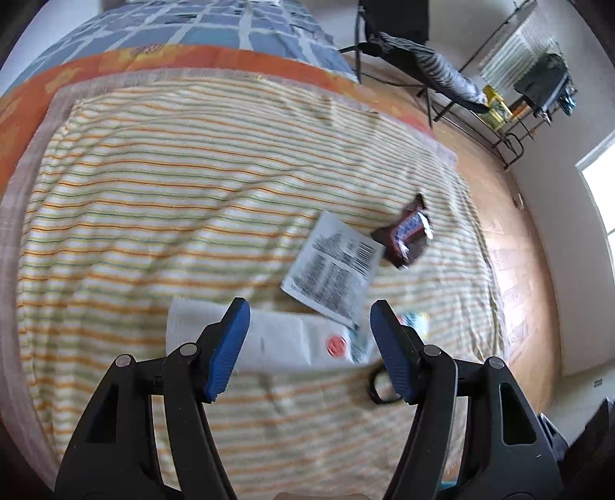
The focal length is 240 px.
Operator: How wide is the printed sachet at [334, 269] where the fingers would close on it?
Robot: 2.3 inches
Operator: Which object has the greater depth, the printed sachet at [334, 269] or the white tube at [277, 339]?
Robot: the printed sachet
